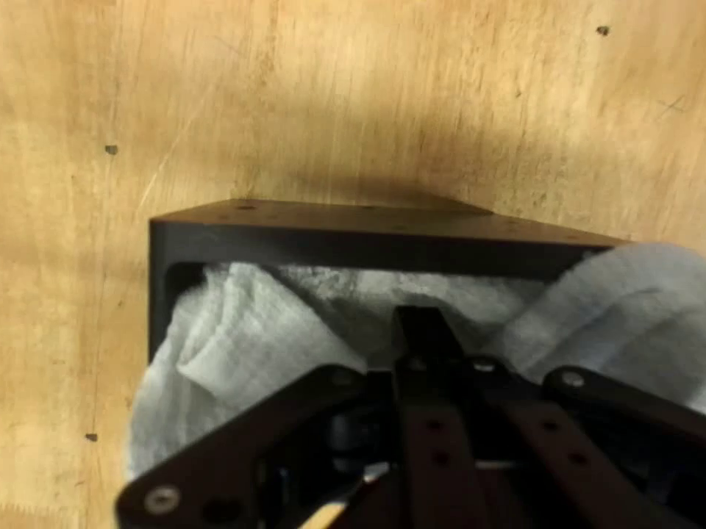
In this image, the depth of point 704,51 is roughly 27 centimetres.
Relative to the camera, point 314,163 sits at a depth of 27 centimetres.
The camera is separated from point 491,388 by 12 centimetres.
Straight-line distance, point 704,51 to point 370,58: 16 centimetres.
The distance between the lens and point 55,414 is 28 centimetres.
